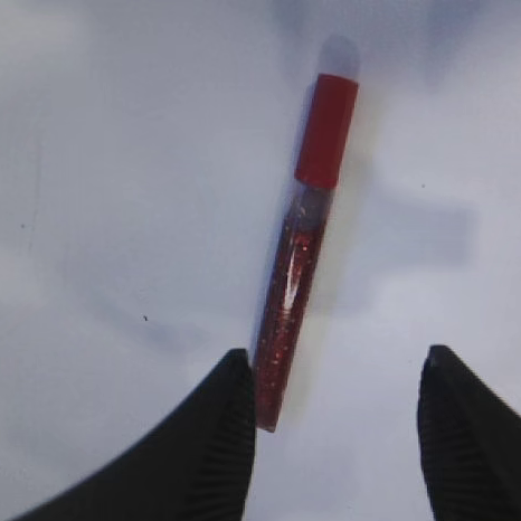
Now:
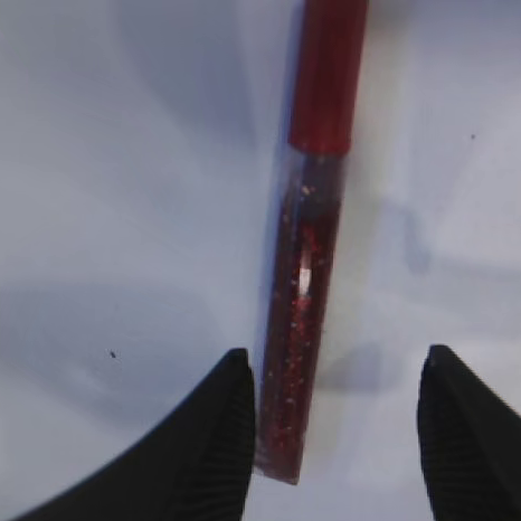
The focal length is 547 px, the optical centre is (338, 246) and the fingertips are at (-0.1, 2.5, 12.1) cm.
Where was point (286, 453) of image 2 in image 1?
[269, 405]
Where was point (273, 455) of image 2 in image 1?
[258, 405]
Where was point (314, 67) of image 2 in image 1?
[316, 126]
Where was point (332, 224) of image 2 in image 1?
[319, 235]
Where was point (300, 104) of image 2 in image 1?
[304, 150]
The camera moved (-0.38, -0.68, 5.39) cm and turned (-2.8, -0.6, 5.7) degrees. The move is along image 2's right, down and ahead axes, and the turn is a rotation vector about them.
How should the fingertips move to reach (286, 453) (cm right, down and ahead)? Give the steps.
Match in image 1: (269, 405)
Lens distortion: small
Without the rotation = (269, 405) rotated by (2.8, 0.6, -5.7) degrees = (290, 382)
Disparity in y = 382 - 453 = -71 px
Pixels from centre = 382 - 246 = 136 px
Depth = (focal length * move down - pixels from centre * move ahead) / disparity = (547 * (-0.68) - 136 * 5.39) / (-71) = (-371.96 - 733.04) / (-71) = -1105 / (-71) = 15.6 cm
Right of the camera = (x - centre x) * depth / focal length = (286 - 338) * 15.6 / 547 = -1.5 cm
Down from the camera = (y - centre y) * depth / focal length = (453 - 246) * 15.6 / 547 = 5.9 cm
Offset = (right, down, depth) - fingertips = (-1.5, 5.9, 15.6) - (-0.1, 2.5, 12.1) = (-1.4, 3.4, 3.5) cm
Between the fingers? no
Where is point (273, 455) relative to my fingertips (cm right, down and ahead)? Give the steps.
Match in image 1: (258, 405)
Lens distortion: small
Without the rotation = (258, 405) rotated by (2.8, 0.6, -5.7) degrees = (279, 383)
Disparity in y = 383 - 455 = -72 px
Pixels from centre = 383 - 246 = 137 px
Depth = (focal length * move down - pixels from centre * move ahead) / disparity = (547 * (-0.68) - 137 * 5.39) / (-72) = (-371.96 - 738.43) / (-72) = -1110.39 / (-72) = 15.4 cm
Right of the camera = (x - centre x) * depth / focal length = (273 - 338) * 15.4 / 547 = -1.8 cm
Down from the camera = (y - centre y) * depth / focal length = (455 - 246) * 15.4 / 547 = 5.9 cm
Offset = (right, down, depth) - fingertips = (-1.8, 5.9, 15.4) - (-0.1, 2.5, 12.1) = (-1.7, 3.4, 3.3) cm
Between the fingers? no
